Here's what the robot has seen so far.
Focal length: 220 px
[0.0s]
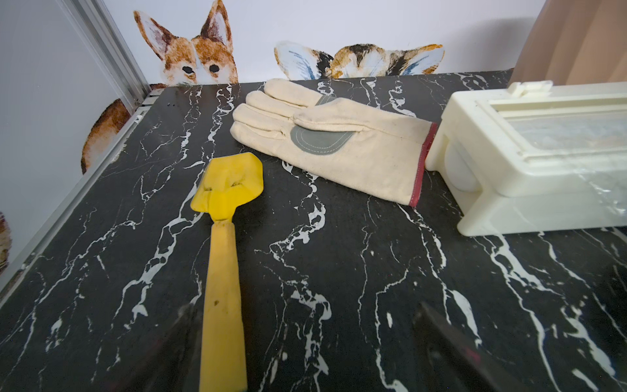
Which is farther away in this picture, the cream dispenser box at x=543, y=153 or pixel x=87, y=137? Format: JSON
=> {"result": "pixel x=87, y=137"}
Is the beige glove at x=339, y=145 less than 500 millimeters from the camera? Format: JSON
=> {"result": true}
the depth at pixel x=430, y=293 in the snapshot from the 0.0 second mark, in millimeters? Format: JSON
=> {"result_mm": 159}
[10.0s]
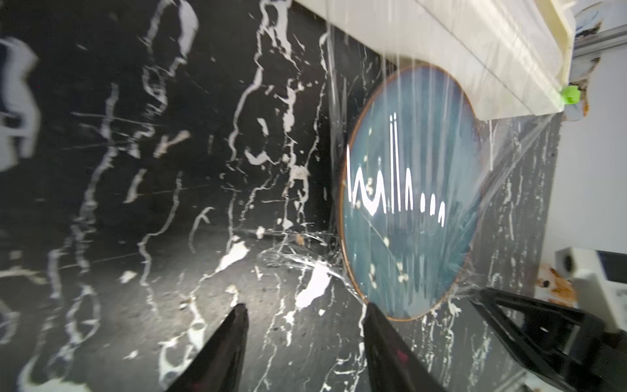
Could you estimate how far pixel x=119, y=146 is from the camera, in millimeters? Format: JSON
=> {"result_mm": 111}
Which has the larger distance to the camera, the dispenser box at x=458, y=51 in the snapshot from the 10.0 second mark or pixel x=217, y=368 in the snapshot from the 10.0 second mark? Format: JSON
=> {"result": "dispenser box at x=458, y=51 in the snapshot from the 10.0 second mark"}
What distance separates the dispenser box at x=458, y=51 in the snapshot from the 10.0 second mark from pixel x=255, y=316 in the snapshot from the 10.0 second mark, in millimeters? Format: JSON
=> {"result_mm": 243}
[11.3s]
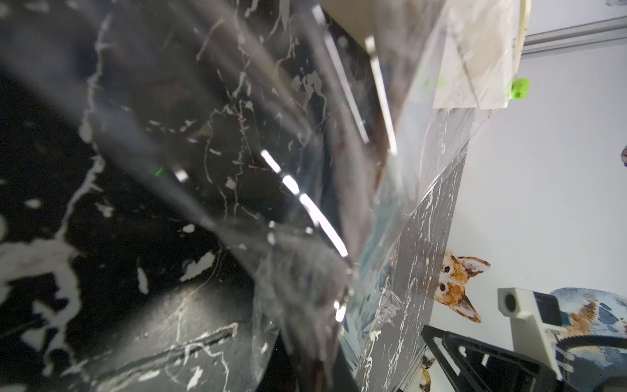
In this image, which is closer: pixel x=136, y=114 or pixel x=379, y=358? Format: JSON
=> {"result": "pixel x=136, y=114"}
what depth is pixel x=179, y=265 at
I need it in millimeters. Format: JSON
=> {"result_mm": 90}
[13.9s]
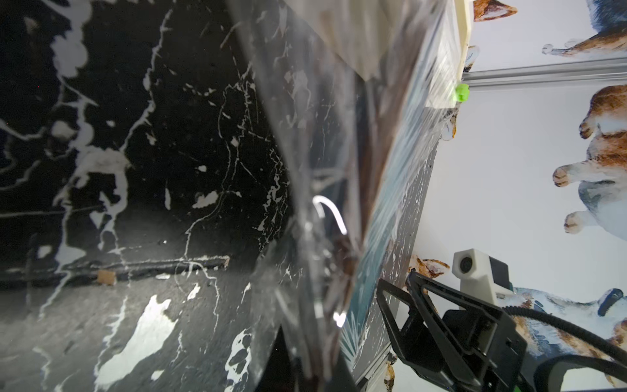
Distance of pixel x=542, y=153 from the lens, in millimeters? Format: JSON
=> {"result_mm": 517}
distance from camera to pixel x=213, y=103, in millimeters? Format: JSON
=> {"result_mm": 118}
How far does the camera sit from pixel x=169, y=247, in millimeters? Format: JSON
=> {"result_mm": 115}
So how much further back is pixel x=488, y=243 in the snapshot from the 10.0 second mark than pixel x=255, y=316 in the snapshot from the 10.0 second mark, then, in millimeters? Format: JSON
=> {"result_mm": 191}
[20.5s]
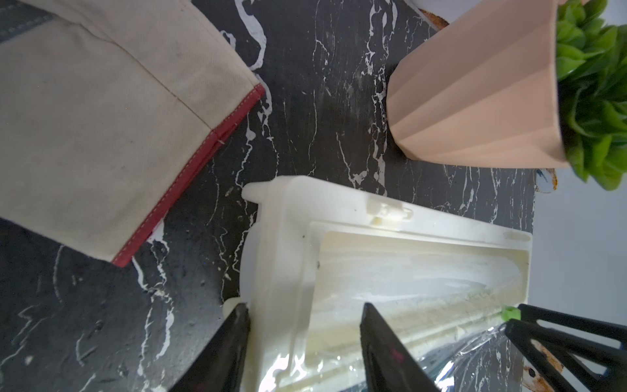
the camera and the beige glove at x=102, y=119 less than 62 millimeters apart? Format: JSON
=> {"result": false}
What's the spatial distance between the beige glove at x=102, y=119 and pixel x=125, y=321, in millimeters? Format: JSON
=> {"result_mm": 102}
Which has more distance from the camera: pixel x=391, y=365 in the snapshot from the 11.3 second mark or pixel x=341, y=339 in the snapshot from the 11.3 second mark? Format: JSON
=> {"result": "pixel x=391, y=365 in the snapshot from the 11.3 second mark"}
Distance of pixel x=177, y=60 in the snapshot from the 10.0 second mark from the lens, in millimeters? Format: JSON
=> {"result_mm": 120}
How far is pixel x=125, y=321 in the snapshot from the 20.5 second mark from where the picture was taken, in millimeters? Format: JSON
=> {"result_mm": 121}
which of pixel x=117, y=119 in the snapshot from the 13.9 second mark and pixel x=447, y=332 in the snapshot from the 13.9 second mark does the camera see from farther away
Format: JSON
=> {"result": "pixel x=447, y=332 in the snapshot from the 13.9 second mark"}
